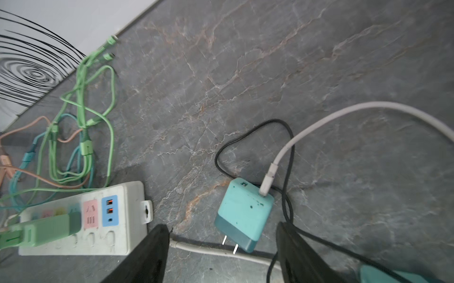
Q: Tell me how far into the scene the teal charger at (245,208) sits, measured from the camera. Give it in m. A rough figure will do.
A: approximately 0.13 metres
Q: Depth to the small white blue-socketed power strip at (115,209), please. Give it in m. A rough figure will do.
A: approximately 0.20 metres
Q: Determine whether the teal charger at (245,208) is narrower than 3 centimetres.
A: no
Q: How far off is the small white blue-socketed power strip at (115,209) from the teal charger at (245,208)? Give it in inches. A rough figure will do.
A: approximately 7 inches
